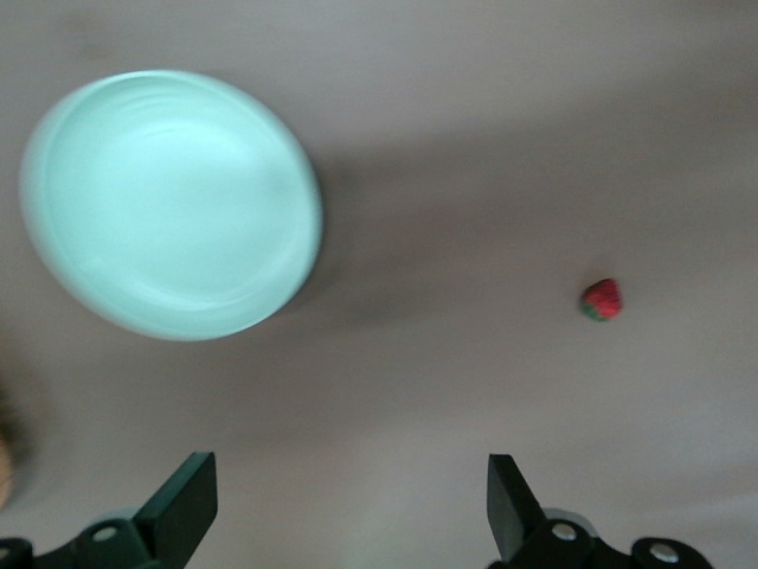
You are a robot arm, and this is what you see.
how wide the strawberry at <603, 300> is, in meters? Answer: ~0.036 m
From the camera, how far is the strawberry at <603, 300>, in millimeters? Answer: ~405 mm
